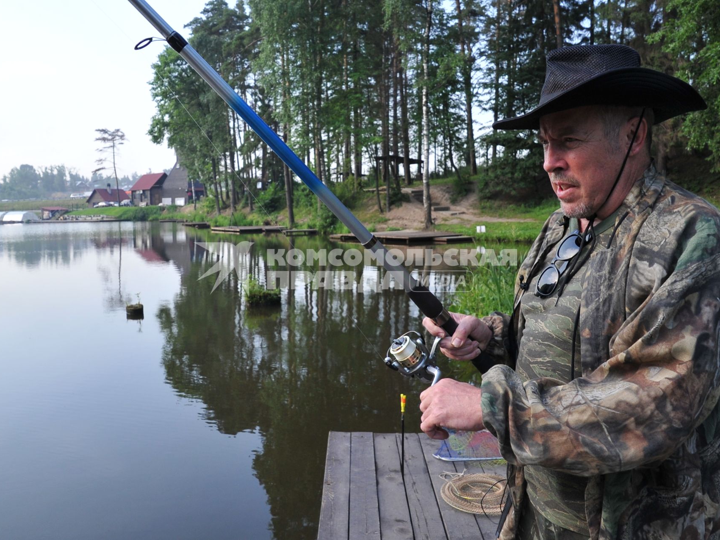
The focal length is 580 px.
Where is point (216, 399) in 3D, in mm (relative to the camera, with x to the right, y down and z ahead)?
(-1711, 1537, 6902)

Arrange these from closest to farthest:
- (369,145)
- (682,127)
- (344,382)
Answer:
(344,382), (682,127), (369,145)

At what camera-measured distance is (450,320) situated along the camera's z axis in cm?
218

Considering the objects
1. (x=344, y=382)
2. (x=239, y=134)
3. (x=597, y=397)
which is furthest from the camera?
(x=239, y=134)

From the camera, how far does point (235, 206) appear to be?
44.6 m

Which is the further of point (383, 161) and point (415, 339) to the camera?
point (383, 161)

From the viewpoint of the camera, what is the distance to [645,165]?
1.51m

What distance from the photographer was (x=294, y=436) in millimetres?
5845

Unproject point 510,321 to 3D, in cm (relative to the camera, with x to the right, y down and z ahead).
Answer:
(54, 19, 211)

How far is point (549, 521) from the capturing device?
1637 millimetres

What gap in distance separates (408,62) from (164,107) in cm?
2644

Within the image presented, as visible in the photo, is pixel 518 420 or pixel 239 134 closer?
pixel 518 420

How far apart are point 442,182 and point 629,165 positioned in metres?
31.3

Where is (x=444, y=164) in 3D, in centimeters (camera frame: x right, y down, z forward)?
(559, -703, 3881)

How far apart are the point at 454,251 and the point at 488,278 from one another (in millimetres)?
9077

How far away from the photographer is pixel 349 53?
29012mm

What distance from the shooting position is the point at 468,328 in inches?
79.3

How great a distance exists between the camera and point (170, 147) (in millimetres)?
44206

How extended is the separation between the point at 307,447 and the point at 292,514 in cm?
105

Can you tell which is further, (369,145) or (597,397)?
(369,145)

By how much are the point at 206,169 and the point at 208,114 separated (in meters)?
8.65

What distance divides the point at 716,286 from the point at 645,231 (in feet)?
0.70

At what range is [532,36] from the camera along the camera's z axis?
28.3 m
